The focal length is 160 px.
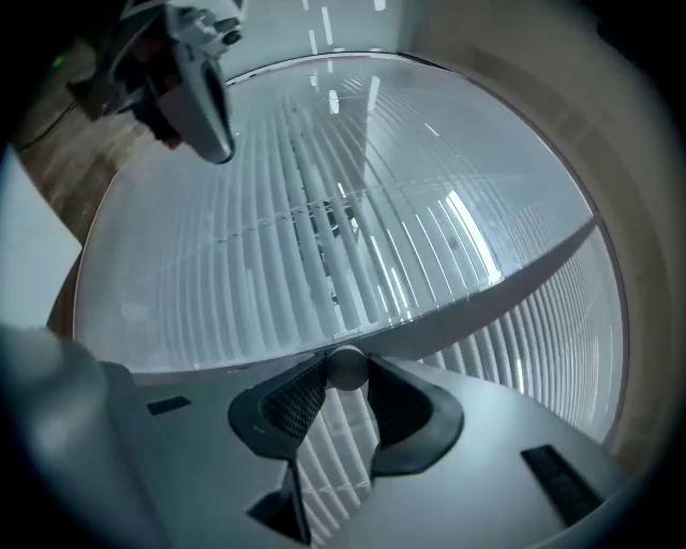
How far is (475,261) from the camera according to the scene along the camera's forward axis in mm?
151

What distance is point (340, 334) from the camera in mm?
131

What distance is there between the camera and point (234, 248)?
6.36 inches

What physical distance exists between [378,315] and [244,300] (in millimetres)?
128

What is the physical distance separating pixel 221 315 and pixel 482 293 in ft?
0.851

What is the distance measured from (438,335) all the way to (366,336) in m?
0.061

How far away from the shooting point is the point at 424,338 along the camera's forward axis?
11.8 centimetres

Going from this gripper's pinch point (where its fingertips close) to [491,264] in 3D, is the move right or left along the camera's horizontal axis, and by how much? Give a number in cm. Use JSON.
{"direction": "right", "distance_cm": 17.6}

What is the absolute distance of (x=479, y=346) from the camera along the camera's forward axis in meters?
0.119

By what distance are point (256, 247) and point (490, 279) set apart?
257 millimetres

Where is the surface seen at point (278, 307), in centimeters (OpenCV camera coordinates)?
(-6.1, 3.2, 14.3)

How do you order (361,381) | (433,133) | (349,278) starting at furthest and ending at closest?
(433,133) → (349,278) → (361,381)

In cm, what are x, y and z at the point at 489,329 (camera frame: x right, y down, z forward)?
(14.0, 5.5, 12.1)

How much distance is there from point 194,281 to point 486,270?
33.4 cm

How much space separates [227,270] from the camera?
15.4cm

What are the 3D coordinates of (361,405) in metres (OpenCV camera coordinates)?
(0.015, 0.112, 0.113)

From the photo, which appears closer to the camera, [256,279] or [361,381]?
[361,381]

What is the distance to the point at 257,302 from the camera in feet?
0.472

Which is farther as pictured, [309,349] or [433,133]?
[433,133]

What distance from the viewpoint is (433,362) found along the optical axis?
0.384 feet

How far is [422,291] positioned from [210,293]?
219mm

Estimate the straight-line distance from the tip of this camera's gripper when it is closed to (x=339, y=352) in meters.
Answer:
0.005

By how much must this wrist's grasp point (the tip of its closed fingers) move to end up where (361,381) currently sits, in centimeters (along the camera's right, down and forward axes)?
(2.0, 2.9, 0.3)

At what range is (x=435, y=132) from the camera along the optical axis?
0.230 m

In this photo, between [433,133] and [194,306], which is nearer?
[194,306]

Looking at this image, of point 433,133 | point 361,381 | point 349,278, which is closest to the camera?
point 361,381

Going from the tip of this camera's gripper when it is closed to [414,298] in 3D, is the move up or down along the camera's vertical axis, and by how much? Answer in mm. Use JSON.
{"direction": "up", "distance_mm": 29}
